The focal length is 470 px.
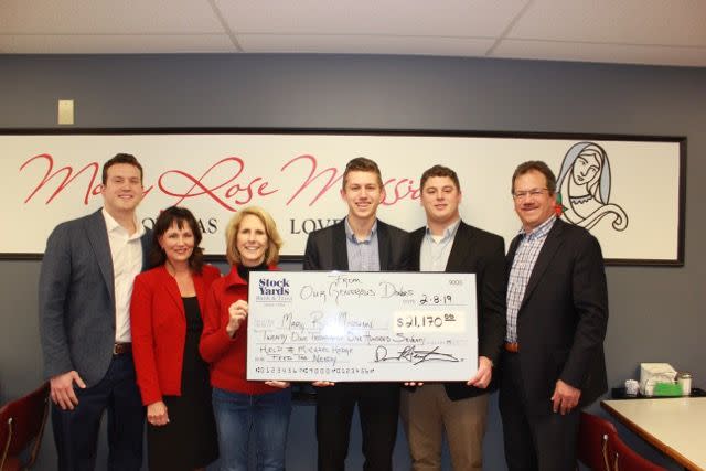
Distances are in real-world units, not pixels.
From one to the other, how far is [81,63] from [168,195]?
980 mm

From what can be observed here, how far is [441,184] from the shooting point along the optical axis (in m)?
2.20

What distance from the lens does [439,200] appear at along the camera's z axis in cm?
220

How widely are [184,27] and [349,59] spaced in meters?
0.96

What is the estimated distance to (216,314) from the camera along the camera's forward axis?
203 cm

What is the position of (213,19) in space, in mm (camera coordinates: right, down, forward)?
(-717, -1110, 2389)

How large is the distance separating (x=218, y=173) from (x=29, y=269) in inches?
51.0

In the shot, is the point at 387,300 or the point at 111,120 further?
the point at 111,120

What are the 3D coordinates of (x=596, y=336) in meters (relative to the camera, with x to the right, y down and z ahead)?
(1.05, 0.44, 2.00)

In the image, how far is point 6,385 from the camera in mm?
2805

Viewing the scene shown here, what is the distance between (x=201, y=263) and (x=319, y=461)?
1.08 meters

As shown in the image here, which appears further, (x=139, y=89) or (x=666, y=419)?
(x=139, y=89)

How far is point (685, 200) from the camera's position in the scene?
9.53 ft

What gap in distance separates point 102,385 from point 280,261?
3.73ft

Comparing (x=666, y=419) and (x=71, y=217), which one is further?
(x=71, y=217)

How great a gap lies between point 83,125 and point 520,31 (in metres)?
2.59

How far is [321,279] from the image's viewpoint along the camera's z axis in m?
2.04

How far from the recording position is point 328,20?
238cm

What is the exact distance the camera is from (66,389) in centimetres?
215

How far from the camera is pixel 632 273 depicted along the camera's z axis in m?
2.89

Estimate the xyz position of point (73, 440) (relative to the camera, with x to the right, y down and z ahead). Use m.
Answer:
(-1.31, 0.96, 2.18)
